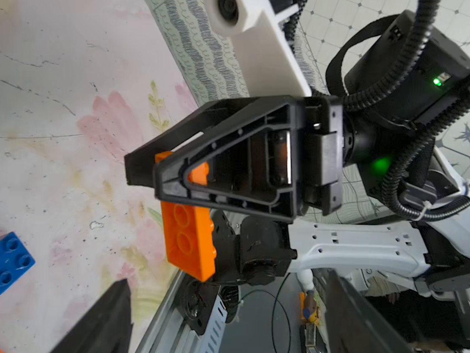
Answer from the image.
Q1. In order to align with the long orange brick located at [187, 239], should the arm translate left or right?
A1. left

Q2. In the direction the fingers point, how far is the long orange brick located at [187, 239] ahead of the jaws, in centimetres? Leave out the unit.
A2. 5.6

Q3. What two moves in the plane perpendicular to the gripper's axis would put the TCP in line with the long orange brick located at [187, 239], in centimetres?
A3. left by 2.4, down by 3.3

